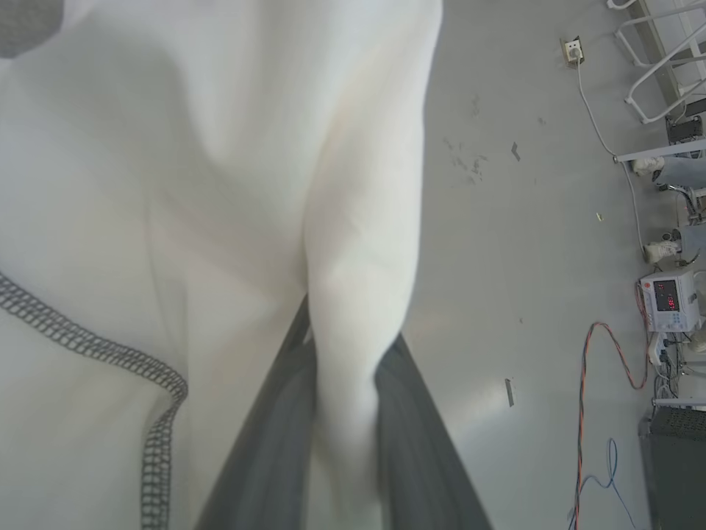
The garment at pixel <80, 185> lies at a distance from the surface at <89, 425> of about 8.3 centimetres.
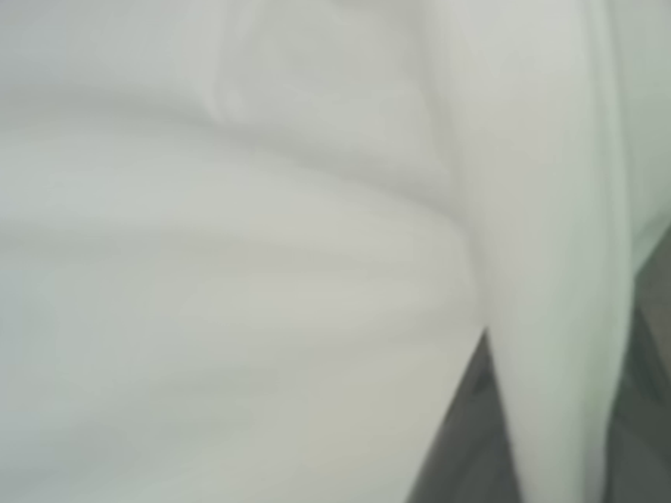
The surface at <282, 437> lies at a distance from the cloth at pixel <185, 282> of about 3.6 centimetres.
